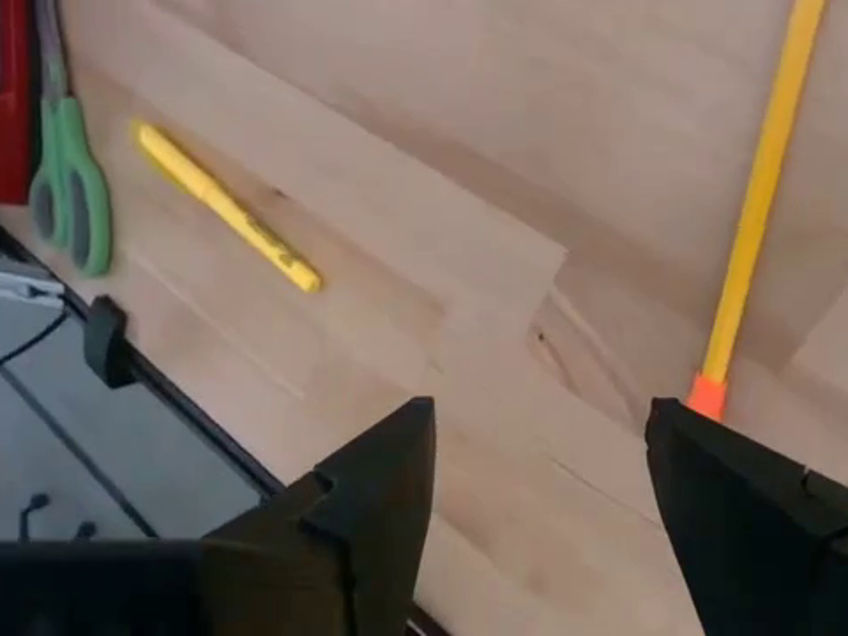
In a depth map where nearer surfaces are rendered brighter, which of the orange pencil at [755, 212] or the yellow stick at [225, 205] would appear brighter?

the orange pencil

If the yellow stick at [225, 205] were nudged slightly leftward in the image, would it get farther sideways from the orange pencil at [755, 212]?

yes

Scanning the picture right to left like Arabic text, which would you reach first, the yellow stick at [225, 205] or the orange pencil at [755, 212]?

the orange pencil

Subtracting the camera distance of the yellow stick at [225, 205] from that of the orange pencil at [755, 212], is the result negative or positive?

negative

